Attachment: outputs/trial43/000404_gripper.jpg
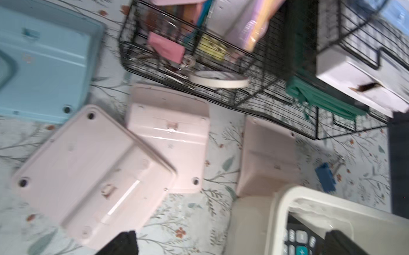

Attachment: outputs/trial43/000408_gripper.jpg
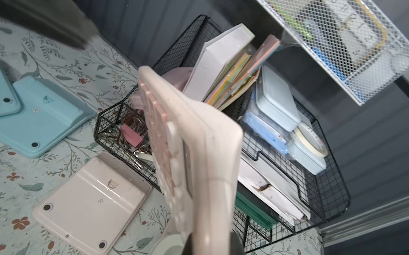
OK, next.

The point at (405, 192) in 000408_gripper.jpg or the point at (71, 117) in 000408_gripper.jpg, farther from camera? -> Of the point at (405, 192) in 000408_gripper.jpg and the point at (71, 117) in 000408_gripper.jpg, the one sitting further away is the point at (405, 192) in 000408_gripper.jpg.
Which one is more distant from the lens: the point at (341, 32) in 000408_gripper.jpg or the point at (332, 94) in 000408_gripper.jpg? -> Of the point at (341, 32) in 000408_gripper.jpg and the point at (332, 94) in 000408_gripper.jpg, the one farther from the camera is the point at (332, 94) in 000408_gripper.jpg.
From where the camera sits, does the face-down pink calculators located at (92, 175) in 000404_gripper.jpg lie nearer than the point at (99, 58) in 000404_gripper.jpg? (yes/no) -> Yes.
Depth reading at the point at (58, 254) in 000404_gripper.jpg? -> The distance from the camera to the point at (58, 254) in 000404_gripper.jpg is 9.6 in.
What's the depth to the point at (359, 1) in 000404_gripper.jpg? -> The z-distance from the camera to the point at (359, 1) in 000404_gripper.jpg is 7.4 in.
